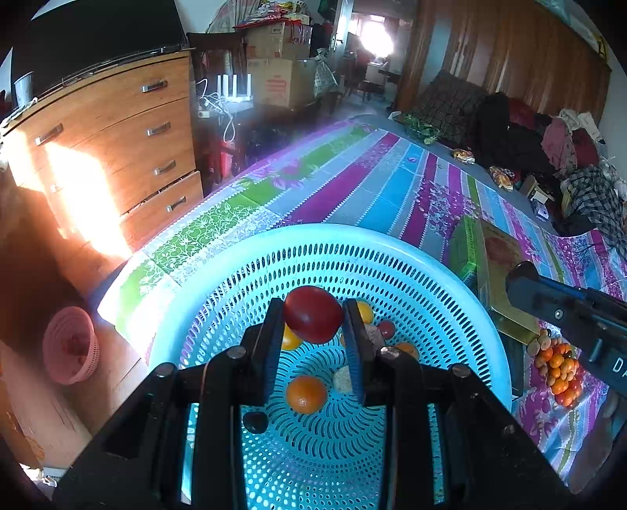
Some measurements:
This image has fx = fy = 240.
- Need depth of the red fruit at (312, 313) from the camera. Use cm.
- 10.6 centimeters
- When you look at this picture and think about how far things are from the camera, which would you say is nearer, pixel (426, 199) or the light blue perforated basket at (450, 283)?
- the light blue perforated basket at (450, 283)
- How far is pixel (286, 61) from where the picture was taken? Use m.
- 1.092 meters
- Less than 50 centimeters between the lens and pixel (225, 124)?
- no
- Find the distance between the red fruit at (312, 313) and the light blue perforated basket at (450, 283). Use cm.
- 23.5 centimeters
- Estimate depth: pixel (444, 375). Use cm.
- 6.6 centimeters
